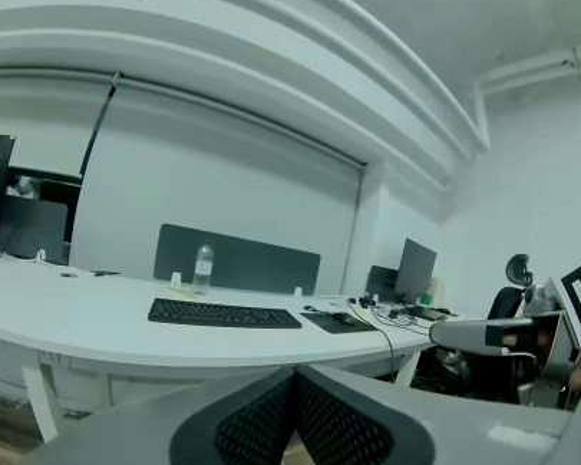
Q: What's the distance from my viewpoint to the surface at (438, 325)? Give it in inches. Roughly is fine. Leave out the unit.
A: 7
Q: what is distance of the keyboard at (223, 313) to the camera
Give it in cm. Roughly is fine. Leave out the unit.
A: 59
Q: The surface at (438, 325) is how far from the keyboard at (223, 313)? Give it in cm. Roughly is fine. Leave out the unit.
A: 55
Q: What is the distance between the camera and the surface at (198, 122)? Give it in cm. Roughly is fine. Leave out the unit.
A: 115
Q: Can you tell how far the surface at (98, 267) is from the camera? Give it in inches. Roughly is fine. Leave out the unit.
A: 36
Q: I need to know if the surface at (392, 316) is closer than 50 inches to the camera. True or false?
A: True.
